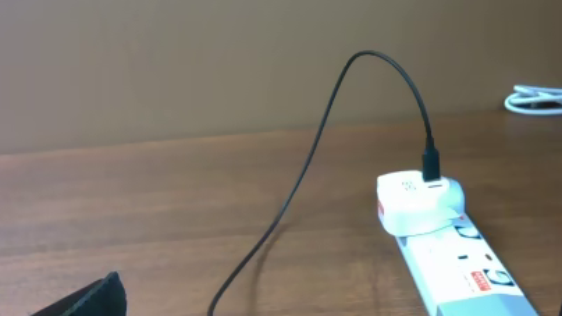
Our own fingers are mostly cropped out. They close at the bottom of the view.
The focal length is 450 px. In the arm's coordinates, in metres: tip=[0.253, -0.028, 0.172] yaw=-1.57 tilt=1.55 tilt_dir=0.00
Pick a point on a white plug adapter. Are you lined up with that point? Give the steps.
White plug adapter: at (419, 205)
Going straight down, the gripper lands: below the picture
Offset right in the picture ≈ 0.054 m
Offset up in the picture ≈ 0.227 m
Picture right, in the arm's axes = (cos(yaw), sin(yaw)) = (cos(-1.57), sin(-1.57)) = (0.001, -1.000)
Picture up, in the arm's axes = (-sin(yaw), cos(yaw)) = (1.000, 0.001)
Move = offset right × picture right + offset up × picture up = 0.054 × (0.001, -1.000) + 0.227 × (1.000, 0.001) = (0.227, -0.054) m
New position = tip + move = (0.253, -0.028) + (0.227, -0.054) = (0.480, -0.082) m
Length of the move = √(0.227² + (-0.054)²) = 0.233 m
Lined up (within 0.02 m)? 0.233 ≥ 0.02, so no
